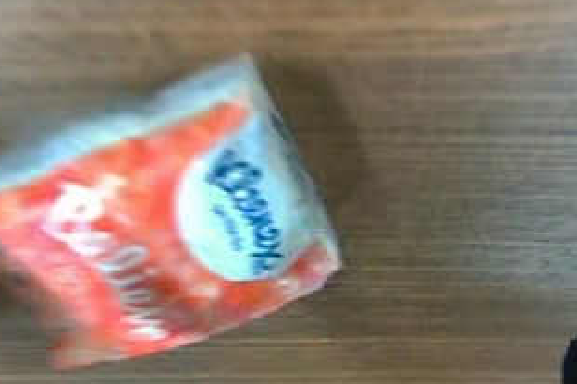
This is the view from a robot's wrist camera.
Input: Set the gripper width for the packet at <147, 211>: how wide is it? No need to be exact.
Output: 7 centimeters.
